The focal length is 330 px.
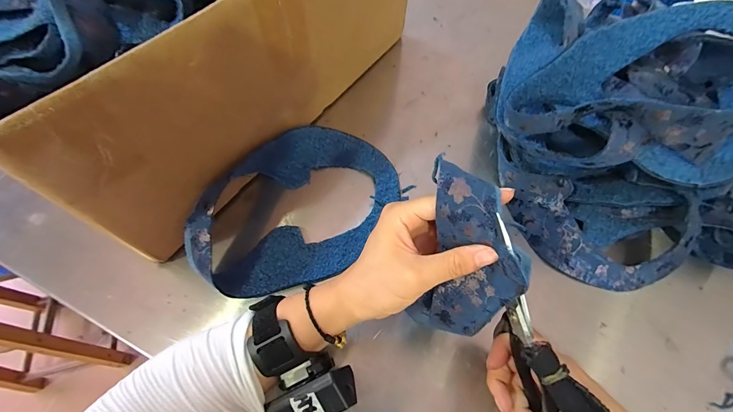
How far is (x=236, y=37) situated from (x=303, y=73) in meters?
0.108

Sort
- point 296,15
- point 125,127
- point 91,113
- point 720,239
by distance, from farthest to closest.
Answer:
point 720,239, point 296,15, point 125,127, point 91,113

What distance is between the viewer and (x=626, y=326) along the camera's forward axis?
0.338 m

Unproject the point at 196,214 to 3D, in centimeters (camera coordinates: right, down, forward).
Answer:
(-16.7, 0.9, 32.6)

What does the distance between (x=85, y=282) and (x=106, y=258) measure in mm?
29

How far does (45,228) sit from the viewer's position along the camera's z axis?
1.256 ft

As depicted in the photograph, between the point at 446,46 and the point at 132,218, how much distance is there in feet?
1.718

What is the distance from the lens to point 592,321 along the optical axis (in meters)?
0.341

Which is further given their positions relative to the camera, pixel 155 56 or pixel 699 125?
pixel 699 125

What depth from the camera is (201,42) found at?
260 mm

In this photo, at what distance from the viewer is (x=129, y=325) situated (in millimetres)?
329

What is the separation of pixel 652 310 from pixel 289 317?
0.377 metres

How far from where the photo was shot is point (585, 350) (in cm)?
32.5

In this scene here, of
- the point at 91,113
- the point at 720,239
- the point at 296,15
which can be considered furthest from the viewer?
the point at 720,239

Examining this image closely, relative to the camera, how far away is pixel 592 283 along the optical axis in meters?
0.357

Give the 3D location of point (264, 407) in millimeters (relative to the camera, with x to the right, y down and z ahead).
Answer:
(-82, 161, 265)

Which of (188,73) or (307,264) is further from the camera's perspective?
(307,264)

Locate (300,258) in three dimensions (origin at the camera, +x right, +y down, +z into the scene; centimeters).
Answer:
(-7.1, 5.7, 36.0)

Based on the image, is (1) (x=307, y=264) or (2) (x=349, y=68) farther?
(2) (x=349, y=68)

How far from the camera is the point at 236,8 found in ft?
0.890

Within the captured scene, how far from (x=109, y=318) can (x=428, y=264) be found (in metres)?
0.327

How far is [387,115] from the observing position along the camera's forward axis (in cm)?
48.4

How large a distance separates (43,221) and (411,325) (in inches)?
17.17
